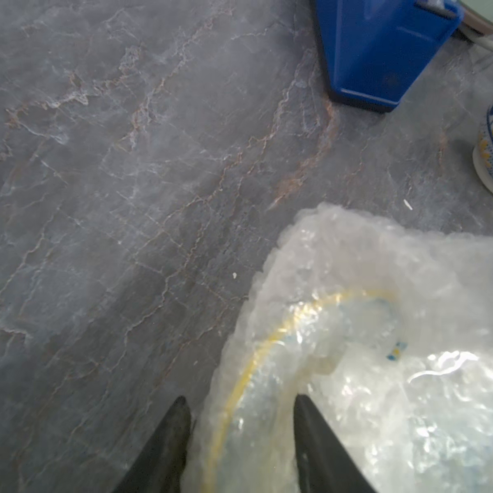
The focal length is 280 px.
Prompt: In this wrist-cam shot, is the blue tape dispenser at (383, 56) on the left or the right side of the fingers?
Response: right

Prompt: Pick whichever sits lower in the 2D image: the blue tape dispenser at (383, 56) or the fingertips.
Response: the fingertips

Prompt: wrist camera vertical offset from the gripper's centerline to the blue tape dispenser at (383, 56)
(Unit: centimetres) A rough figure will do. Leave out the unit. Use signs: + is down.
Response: -11

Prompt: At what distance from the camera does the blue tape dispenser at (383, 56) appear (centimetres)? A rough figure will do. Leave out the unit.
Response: 17

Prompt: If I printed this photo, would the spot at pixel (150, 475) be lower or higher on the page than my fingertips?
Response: lower

